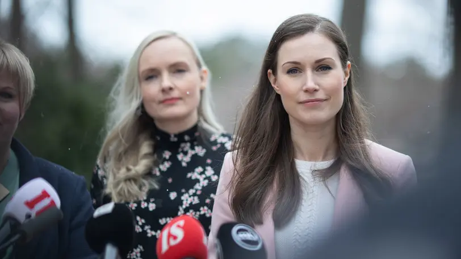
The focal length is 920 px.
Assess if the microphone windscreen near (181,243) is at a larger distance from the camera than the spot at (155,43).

Nope

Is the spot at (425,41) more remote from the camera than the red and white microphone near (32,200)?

Yep

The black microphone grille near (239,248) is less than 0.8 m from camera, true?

Nope

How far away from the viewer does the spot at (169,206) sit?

188.9 cm

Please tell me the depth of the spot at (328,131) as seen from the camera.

164.8 cm

